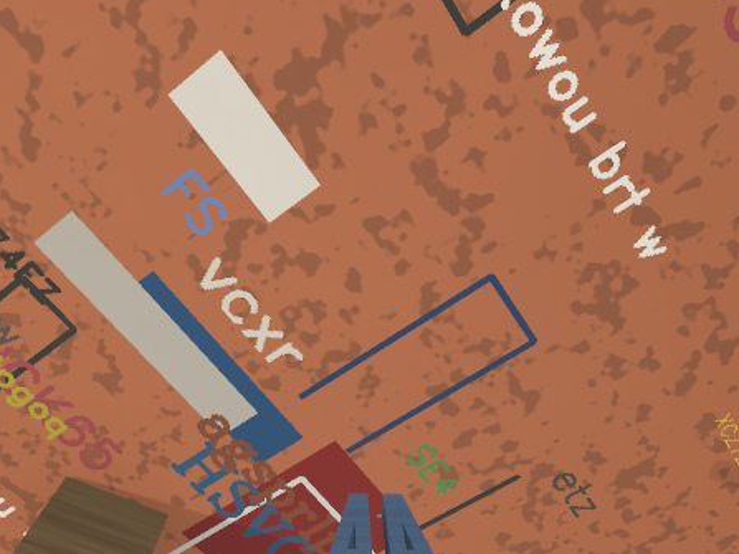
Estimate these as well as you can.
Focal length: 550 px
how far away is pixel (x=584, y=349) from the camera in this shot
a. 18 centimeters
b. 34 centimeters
a
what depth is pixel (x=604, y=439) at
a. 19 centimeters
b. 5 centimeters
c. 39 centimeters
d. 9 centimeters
a
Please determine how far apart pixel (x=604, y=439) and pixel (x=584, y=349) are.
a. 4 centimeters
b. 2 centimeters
a
